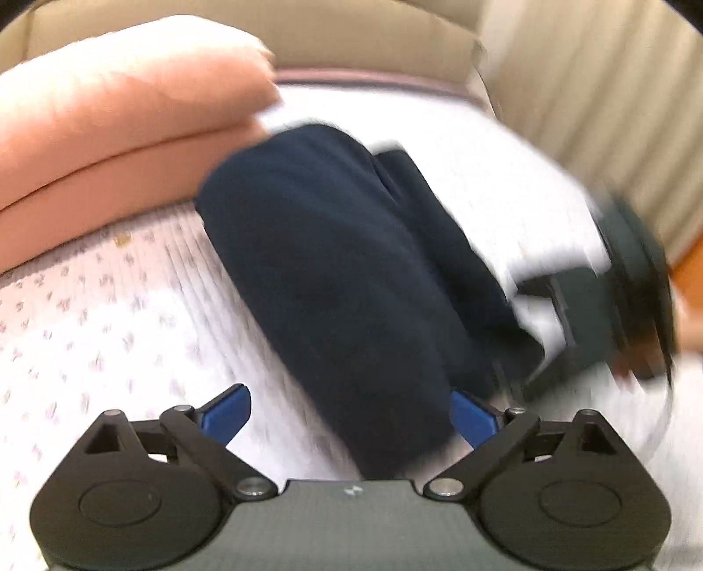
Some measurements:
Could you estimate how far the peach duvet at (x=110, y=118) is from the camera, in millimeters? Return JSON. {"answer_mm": 208}
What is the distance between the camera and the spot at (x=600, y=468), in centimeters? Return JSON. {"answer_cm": 5.0}
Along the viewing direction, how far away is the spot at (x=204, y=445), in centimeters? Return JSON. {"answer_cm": 7.0}
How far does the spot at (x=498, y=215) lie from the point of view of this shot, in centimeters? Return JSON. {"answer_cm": 48.1}
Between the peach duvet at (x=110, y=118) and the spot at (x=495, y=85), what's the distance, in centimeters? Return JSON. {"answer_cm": 185.6}
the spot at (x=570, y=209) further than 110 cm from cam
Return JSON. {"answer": false}
